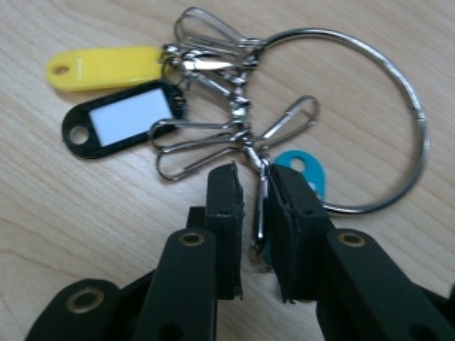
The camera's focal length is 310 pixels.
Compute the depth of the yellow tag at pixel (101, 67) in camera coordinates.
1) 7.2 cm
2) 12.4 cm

2

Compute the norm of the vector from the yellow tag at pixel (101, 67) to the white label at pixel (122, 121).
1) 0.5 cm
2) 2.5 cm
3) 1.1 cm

2

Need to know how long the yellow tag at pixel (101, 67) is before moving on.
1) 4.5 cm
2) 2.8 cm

1

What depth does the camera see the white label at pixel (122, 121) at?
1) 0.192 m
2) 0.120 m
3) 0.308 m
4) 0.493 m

2

